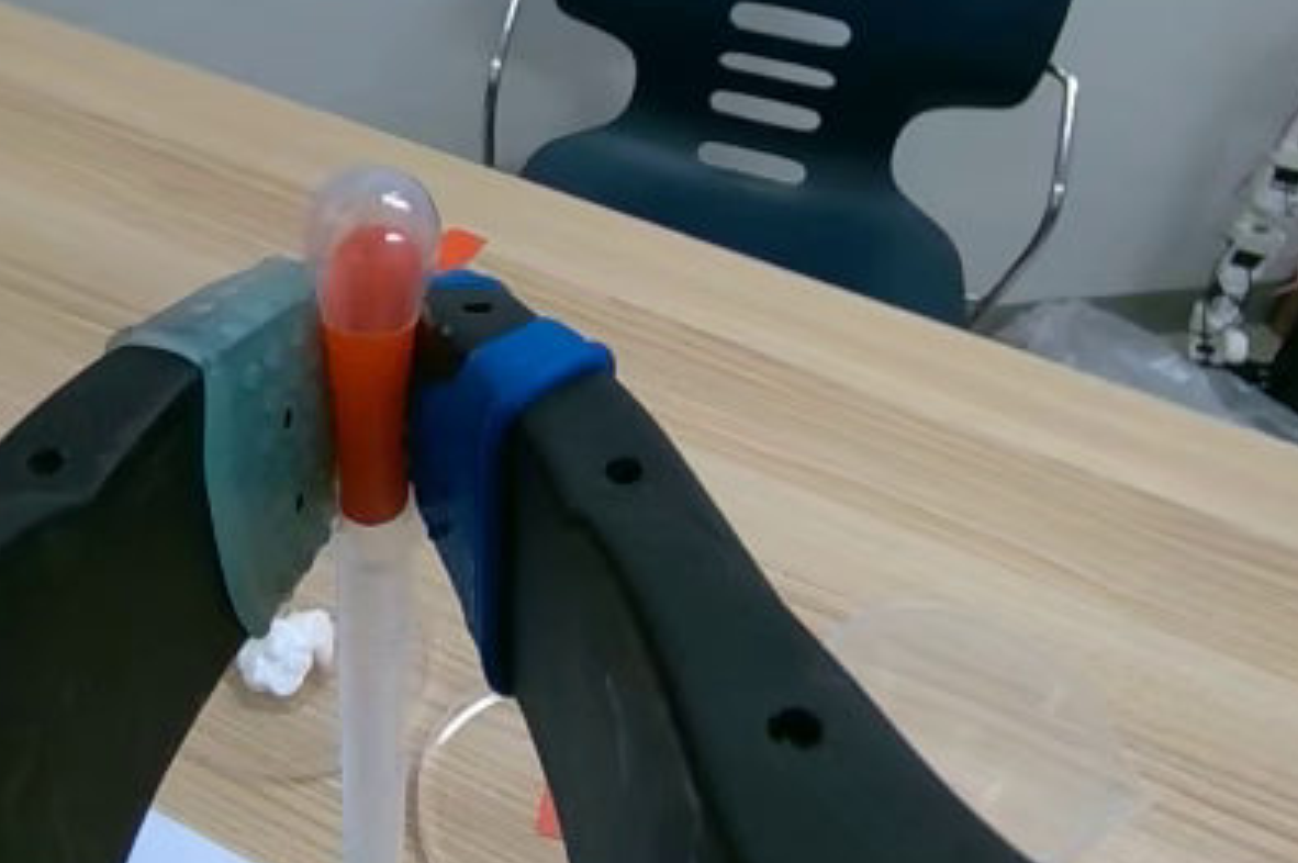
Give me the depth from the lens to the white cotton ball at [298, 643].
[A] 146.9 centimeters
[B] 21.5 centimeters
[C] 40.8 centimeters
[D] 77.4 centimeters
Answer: C
